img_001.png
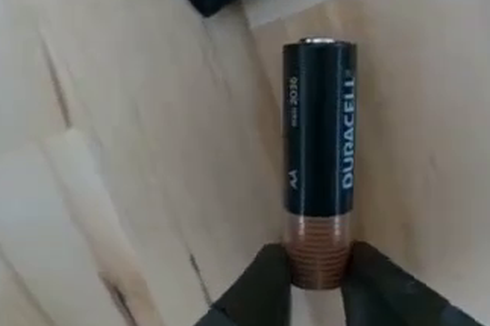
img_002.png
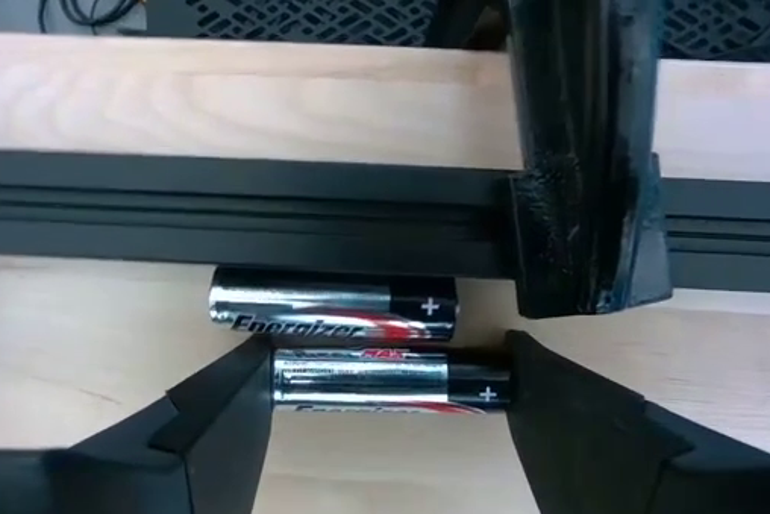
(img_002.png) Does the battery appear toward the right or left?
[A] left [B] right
A
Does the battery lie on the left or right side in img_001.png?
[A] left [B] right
B
